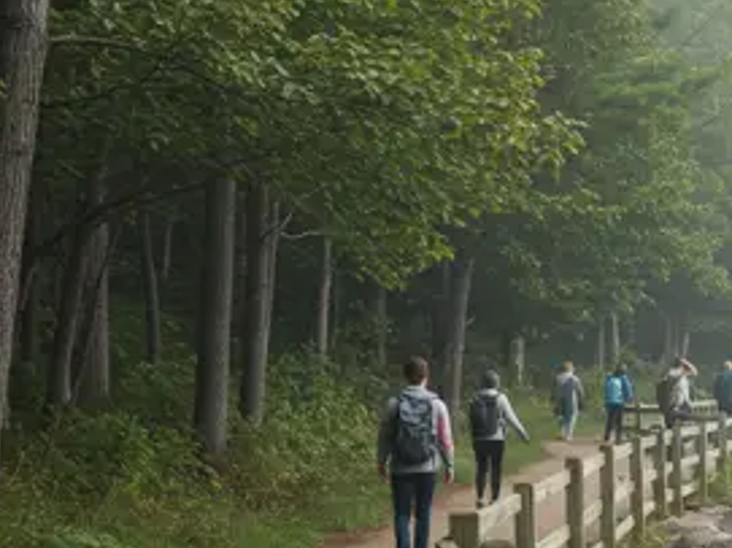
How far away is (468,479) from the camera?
23.9m

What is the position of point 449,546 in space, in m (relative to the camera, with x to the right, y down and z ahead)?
(0.46, 1.48, 8.18)

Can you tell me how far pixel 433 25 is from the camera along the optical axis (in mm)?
17035

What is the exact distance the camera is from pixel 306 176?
16.4 metres

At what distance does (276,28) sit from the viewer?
14.2 metres

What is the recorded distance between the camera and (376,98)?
48.5 ft

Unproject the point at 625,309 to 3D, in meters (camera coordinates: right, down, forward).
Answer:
(6.27, 0.85, 36.32)

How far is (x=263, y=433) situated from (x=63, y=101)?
7364 millimetres

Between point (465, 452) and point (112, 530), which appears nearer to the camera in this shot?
point (112, 530)

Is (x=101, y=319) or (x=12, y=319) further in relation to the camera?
(x=101, y=319)

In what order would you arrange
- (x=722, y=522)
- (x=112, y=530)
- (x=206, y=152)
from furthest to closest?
(x=722, y=522)
(x=206, y=152)
(x=112, y=530)

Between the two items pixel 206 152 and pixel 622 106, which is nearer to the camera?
pixel 206 152

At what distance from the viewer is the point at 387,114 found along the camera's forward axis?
15082 mm

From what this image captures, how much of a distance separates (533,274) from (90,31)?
17805 millimetres

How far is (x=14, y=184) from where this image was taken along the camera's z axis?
11343 millimetres

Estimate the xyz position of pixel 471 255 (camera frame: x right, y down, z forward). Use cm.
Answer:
(219, -39, 3125)

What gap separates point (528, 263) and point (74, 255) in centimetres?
1336

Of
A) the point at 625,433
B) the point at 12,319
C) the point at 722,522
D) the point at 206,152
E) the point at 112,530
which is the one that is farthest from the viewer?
the point at 625,433

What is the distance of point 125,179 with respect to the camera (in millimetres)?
20425

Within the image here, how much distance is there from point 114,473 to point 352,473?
19.5ft

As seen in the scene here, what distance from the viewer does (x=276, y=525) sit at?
57.9 feet

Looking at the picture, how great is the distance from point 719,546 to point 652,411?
15.8m

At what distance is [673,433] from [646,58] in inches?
484
